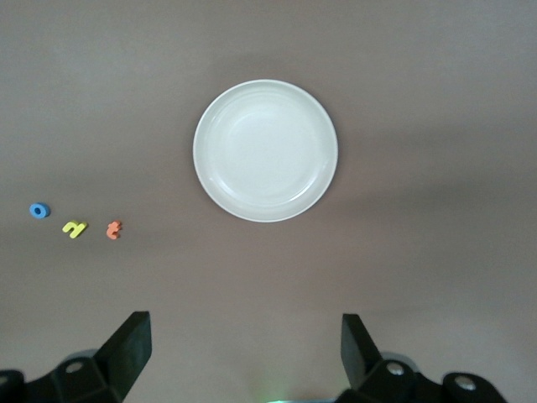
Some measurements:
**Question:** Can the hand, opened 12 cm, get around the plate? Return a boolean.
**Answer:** False

